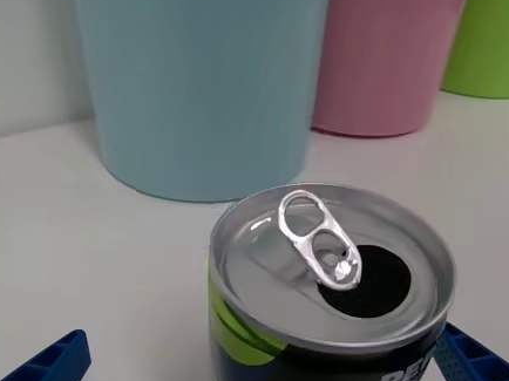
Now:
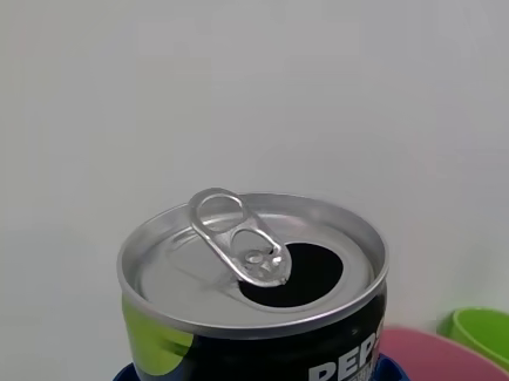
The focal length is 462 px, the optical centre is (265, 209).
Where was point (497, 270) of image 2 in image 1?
out of view
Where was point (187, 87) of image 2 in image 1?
out of view
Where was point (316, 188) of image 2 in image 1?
out of view
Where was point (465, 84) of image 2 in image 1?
out of view
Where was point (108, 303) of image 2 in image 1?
out of view
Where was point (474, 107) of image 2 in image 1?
out of view
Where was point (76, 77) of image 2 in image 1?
out of view
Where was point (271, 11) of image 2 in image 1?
out of view
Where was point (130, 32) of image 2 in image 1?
out of view
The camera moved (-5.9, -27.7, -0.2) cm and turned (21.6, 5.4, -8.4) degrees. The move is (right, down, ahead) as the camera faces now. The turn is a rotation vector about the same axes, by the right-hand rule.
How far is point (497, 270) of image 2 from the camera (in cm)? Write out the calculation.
In image 1: out of view, so can't triangulate
Depth ≈ 57.3 cm
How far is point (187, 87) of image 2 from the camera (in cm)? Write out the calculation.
In image 1: out of view, so can't triangulate
Depth ≈ 27.9 cm
